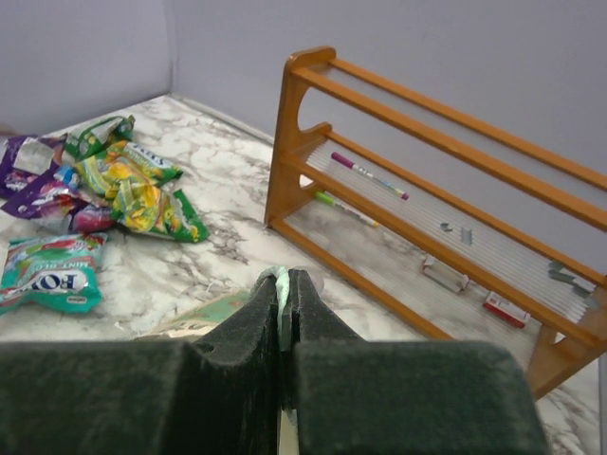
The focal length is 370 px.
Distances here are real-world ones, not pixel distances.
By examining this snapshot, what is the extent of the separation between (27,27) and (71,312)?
56.3 centimetres

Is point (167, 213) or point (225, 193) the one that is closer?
point (167, 213)

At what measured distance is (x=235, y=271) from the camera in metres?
0.600

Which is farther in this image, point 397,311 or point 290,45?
point 290,45

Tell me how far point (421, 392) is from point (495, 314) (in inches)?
26.79

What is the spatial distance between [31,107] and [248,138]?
453mm

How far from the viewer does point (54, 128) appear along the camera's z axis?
2.686 feet

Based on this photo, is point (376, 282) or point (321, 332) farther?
point (376, 282)

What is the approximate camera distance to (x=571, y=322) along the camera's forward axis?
42.9cm

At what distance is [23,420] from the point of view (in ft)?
0.099

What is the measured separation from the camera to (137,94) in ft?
3.134

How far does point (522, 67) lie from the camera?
0.587m

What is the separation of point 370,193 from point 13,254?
510 mm

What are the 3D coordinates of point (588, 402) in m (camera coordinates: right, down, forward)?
(0.411, 0.251, 0.535)

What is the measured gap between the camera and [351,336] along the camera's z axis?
0.267 feet

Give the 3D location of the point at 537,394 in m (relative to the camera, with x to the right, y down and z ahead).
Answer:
(0.301, 0.215, 0.479)

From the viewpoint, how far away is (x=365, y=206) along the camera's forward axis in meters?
0.521

